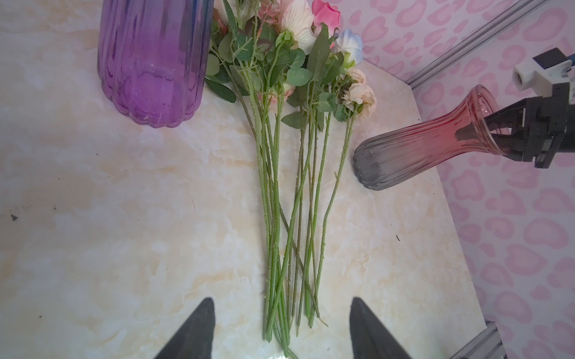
[request] Estimate how far point [27, 295] lies from point [103, 72] in the physical scene. Answer in a sentence.
[reply] I get 194 millimeters.
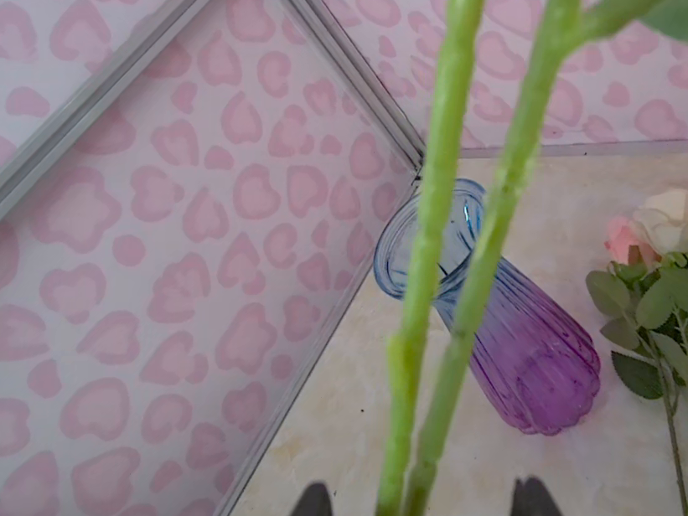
[request] Estimate how far point [63, 69] lies from point [207, 169] in the physical scene. Answer in a sentence.
[reply] I get 188 millimeters.
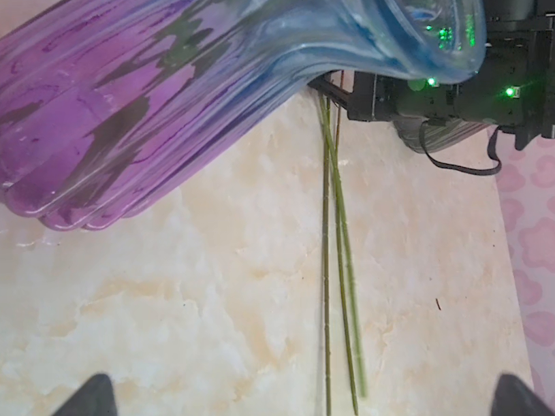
[request] Estimate how far point [502, 396] lies from point [214, 20] in the physical scene. Answer in a sentence.
[reply] I get 115 millimeters.
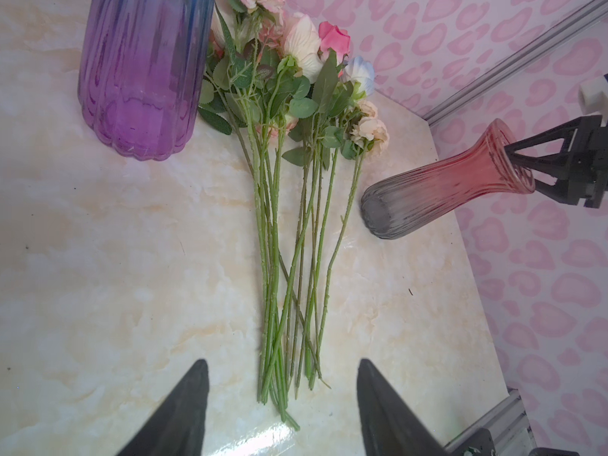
[request] Estimate how far point [483, 228] lies from point [204, 22] in the physical scene. Answer in a sentence.
[reply] I get 816 millimeters.
